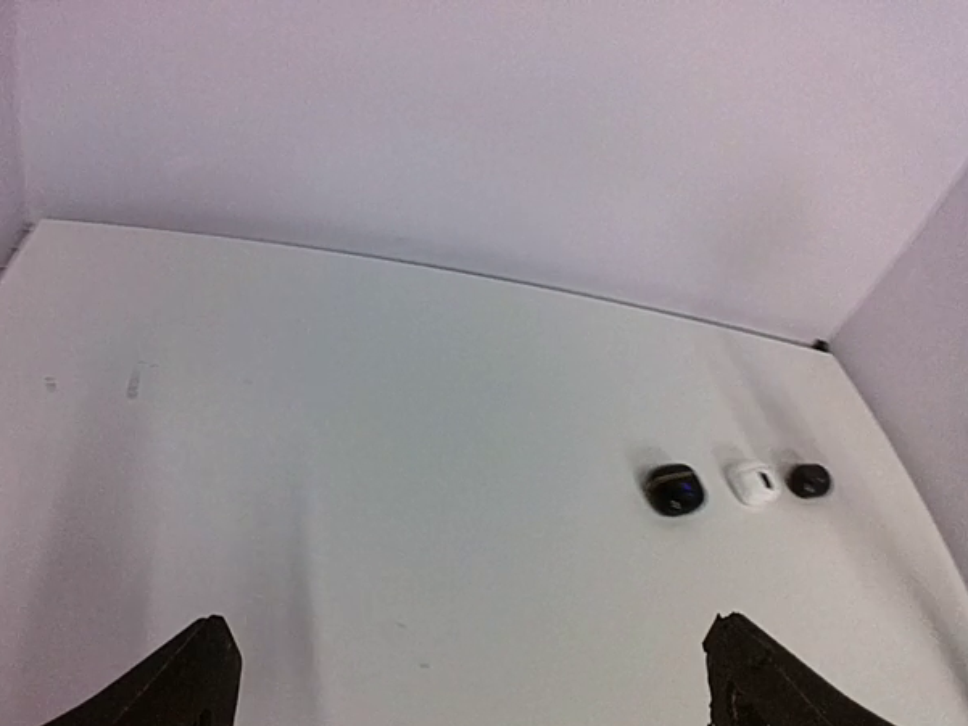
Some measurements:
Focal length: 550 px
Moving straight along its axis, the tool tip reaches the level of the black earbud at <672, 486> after 27.6cm.
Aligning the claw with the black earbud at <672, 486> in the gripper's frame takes 16.2cm right and 16.9cm down.
